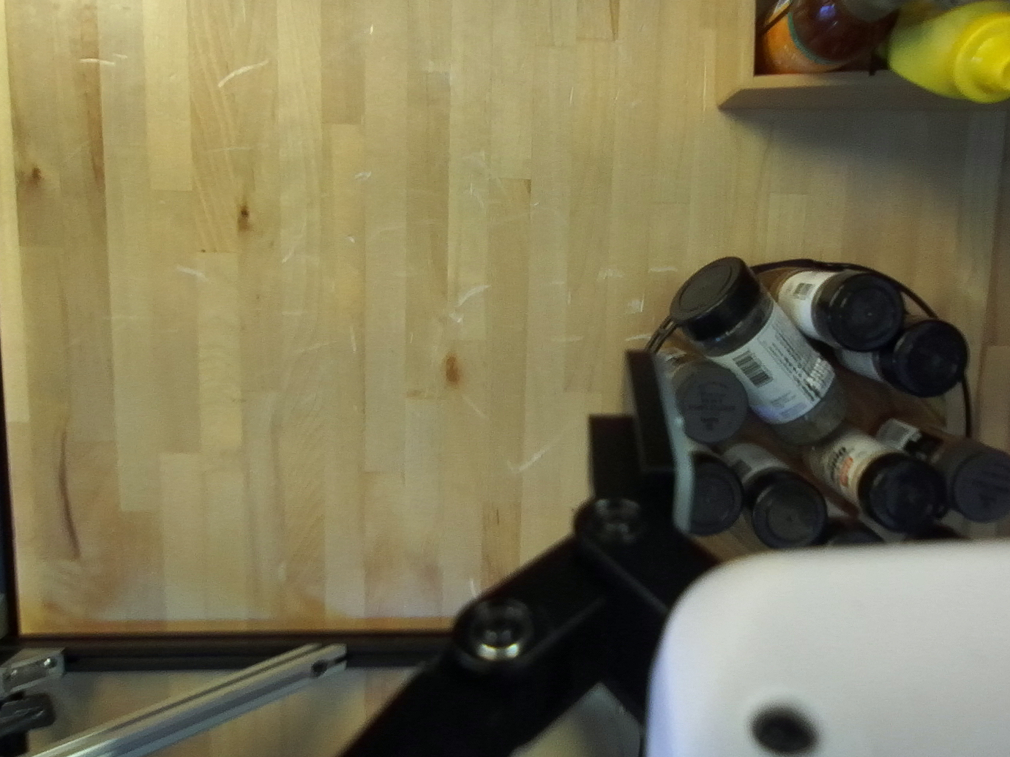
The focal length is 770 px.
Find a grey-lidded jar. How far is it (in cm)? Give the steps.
Pixel: (727, 315)
Opposite edges: (694, 274), (827, 434)
Size in pixels = sqrt((827 - 694)**2 + (434 - 274)**2) = 208 px
Real size ~ 13.2 cm
Depth = focal length * real size / size in pixels = 770 * 13.2 / 208 = 48.9 cm
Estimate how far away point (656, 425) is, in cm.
11.9
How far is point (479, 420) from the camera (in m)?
0.554
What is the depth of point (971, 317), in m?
0.567
